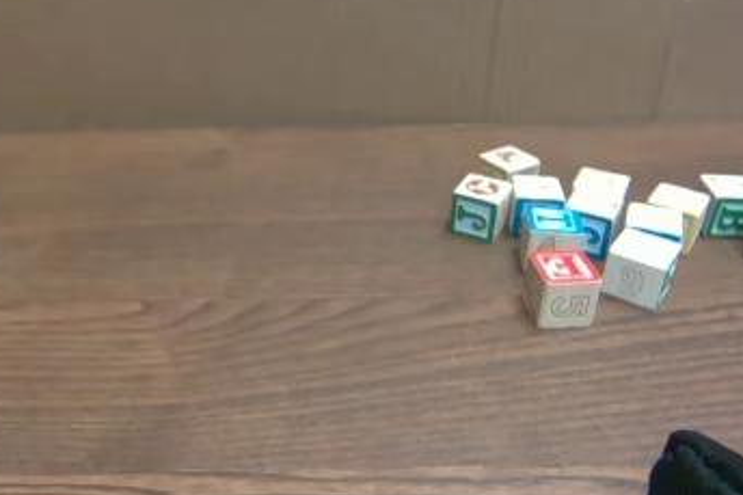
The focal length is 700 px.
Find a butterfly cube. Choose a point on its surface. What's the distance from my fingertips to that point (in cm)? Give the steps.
Where the fingertips would meet: pixel (273, 468), depth ≈ 9.5 cm
Butterfly cube: pixel (564, 275), depth ≈ 35.6 cm
Ahead = object depth - fingertip depth = 35.6 - 9.5 = 26.1 cm
Right of the fingertips ≈ 14.6 cm
Down from the fingertips ≈ -0.5 cm
Total distance = √(ahead² + right² + down²) = √(26.1² + 14.6² + (-0.5)²) = 29.9 cm
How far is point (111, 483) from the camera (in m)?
0.291
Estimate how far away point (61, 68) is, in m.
0.602
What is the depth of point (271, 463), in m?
0.297
